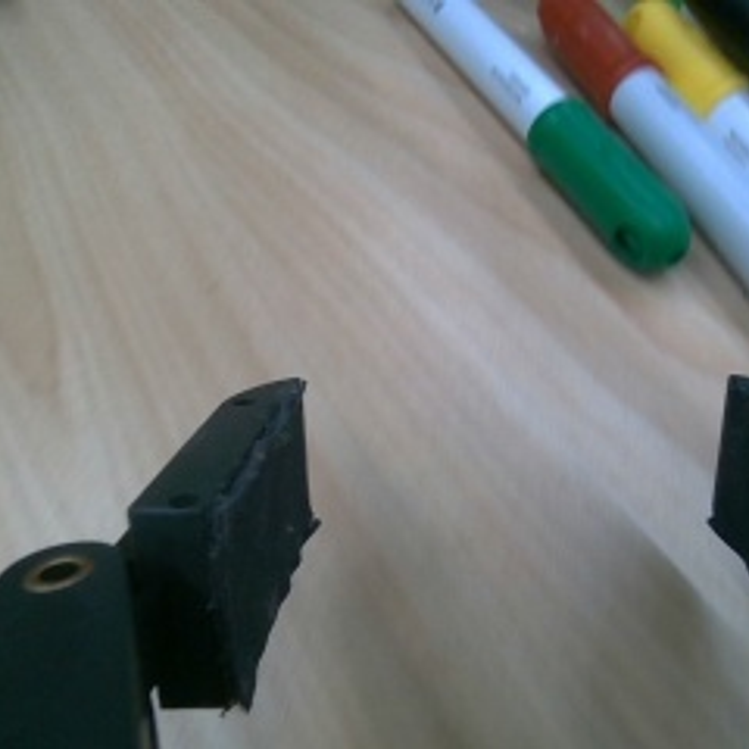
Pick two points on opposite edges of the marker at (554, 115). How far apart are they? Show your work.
Physical span ≈ 1.5 cm
Edges: (525, 143), (573, 98)
Span in the image = √((573 − 525)² + (143 − 98)²) = 66 px
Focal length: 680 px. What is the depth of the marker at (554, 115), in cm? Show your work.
Depth = focal length × physical span / span in the image = 680 × 1.5 / 66 = 15.5 cm
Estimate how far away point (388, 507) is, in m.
0.121
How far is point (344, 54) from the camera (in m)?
0.196
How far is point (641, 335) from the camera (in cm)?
14.0
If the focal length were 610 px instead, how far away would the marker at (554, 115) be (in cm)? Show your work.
Depth = focal length × physical span / span in the image = 610 × 1.5 / 66 = 13.9 cm
